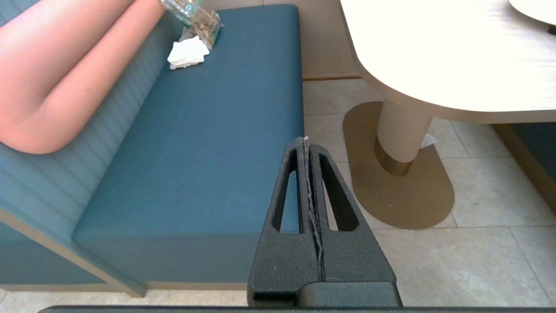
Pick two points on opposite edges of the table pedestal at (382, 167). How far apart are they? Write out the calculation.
Real size ≈ 39.5 cm
Opposite edges: (351, 173), (439, 157)
Apparent size = √((439 - 351)² + (173 - 157)²) = 89 px
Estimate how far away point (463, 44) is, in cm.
44.6
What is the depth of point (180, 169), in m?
0.701
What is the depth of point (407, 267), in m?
0.956
